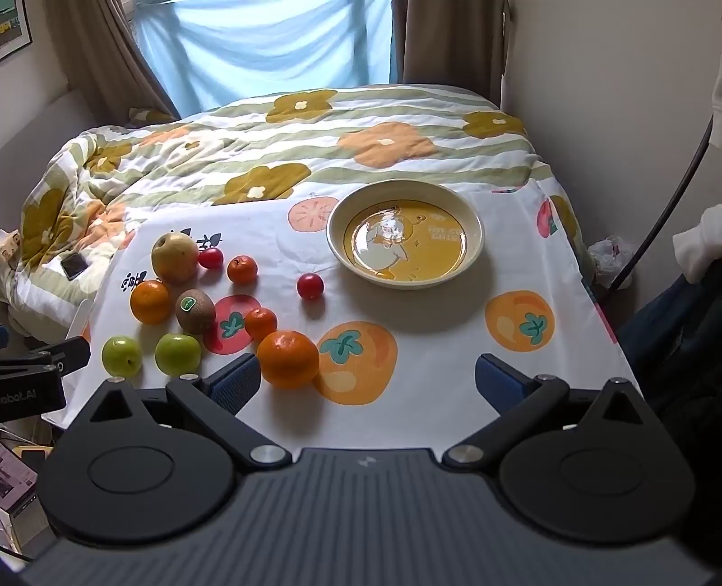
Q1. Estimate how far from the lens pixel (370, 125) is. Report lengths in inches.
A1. 41.5 inches

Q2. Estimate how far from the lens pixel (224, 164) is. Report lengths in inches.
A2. 39.1 inches

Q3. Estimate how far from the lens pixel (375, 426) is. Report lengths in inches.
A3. 11.7 inches

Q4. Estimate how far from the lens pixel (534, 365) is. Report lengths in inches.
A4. 12.8 inches

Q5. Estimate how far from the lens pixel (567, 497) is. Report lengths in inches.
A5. 1.5 inches

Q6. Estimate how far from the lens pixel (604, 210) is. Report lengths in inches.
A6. 32.5 inches

